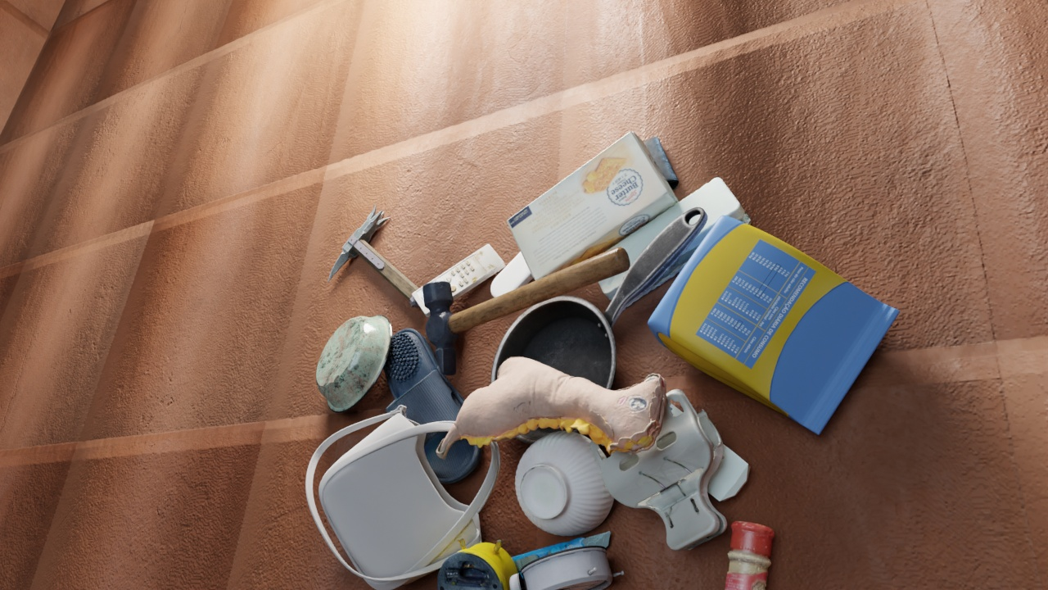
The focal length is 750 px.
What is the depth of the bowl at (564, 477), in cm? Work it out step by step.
Opposite edges: (562, 431), (562, 536)
True size across the view ≈ 11.7 cm
Size in the image = 536 - 431 = 105 px
Distance from the camera = focal length · true size / size in the image = 750 · 11.7 / 105 = 83.6 cm
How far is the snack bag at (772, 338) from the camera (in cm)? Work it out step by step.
Opposite edges: (683, 270), (858, 376)
True size across the view ≈ 21.9 cm
Size in the image = √((858 - 683)² + (376 - 270)²) = 205 px
Distance from the camera = focal length · true size / size in the image = 750 · 21.9 / 205 = 80.1 cm
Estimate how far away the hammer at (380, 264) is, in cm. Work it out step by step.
Opposite edges: (328, 276), (422, 305)
True size across the view ≈ 15.3 cm
Size in the image = √((422 - 328)² + (305 - 276)²) = 98 px
Distance from the camera = focal length · true size / size in the image = 750 · 15.3 / 98 = 117.1 cm
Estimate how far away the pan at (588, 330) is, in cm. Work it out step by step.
Opposite edges: (496, 355), (703, 225)
True size across the view ≈ 29.4 cm
Size in the image = √((703 - 496)² + (355 - 225)²) = 244 px
Distance from the camera = focal length · true size / size in the image = 750 · 29.4 / 244 = 90.4 cm
